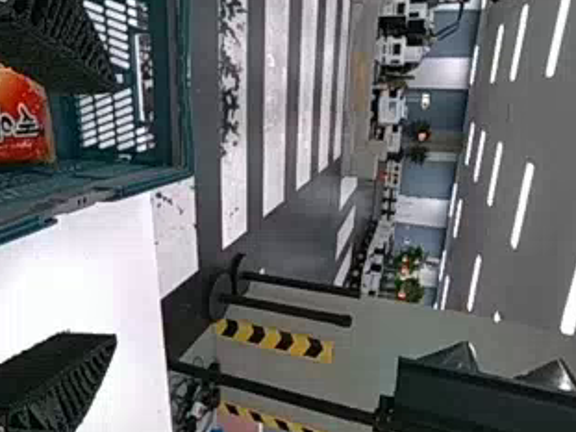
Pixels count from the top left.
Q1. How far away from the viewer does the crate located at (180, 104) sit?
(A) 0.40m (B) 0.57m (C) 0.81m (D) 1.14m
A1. A

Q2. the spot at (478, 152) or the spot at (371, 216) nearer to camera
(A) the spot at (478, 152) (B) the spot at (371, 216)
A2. A

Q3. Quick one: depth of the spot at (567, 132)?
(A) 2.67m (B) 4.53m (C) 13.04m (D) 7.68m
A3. B

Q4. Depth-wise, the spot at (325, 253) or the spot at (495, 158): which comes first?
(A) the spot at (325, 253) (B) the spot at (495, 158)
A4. A

